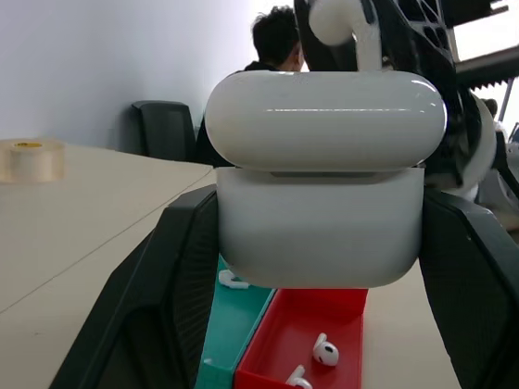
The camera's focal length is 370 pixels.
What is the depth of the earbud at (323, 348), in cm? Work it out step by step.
Actual size ≈ 1.9 cm
Edge pixels: (315, 345), (338, 355)
Size in the image = √((338 − 315)² + (355 − 345)²) = 25 px
Depth = focal length × actual size / size in the image = 370 × 1.9 / 25 = 28.1 cm
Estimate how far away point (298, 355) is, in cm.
29.8
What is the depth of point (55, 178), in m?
0.604
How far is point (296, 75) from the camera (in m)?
0.082
